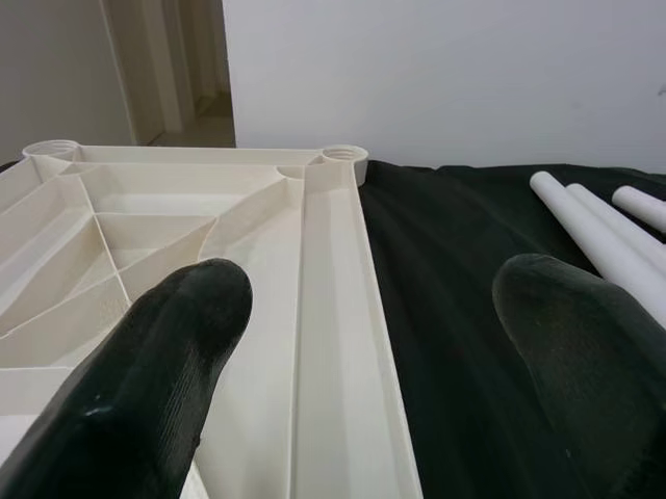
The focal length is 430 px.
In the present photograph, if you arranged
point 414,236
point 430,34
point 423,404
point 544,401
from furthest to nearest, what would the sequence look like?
point 430,34, point 414,236, point 423,404, point 544,401

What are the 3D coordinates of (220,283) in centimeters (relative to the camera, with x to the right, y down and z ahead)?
(-2.4, 0.7, 8.5)

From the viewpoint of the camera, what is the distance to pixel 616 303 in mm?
69

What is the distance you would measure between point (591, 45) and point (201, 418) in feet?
1.91

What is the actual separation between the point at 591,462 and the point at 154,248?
12.43 inches

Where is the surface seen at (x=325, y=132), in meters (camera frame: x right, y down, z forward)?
(-0.017, -0.145, 0.525)

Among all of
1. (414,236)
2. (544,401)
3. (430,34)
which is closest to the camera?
(544,401)

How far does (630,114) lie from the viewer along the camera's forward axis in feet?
1.74

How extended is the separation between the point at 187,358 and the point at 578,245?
0.39 meters

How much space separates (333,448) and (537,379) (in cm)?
11.5

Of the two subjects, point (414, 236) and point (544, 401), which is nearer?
point (544, 401)

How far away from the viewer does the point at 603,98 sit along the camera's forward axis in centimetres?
51.8

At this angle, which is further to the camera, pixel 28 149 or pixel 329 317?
pixel 28 149

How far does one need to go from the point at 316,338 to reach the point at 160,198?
0.839 feet

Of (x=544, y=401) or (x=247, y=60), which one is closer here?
(x=544, y=401)

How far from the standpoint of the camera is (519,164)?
55.8cm

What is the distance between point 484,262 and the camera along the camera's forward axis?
0.33 metres

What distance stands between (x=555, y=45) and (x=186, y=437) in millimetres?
562

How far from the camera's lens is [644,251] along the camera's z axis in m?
0.34

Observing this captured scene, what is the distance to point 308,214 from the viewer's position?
37.1cm

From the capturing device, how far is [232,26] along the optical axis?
0.46 m

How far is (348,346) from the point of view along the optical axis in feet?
0.75

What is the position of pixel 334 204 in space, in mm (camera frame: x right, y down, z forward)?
(-4, -42, 395)
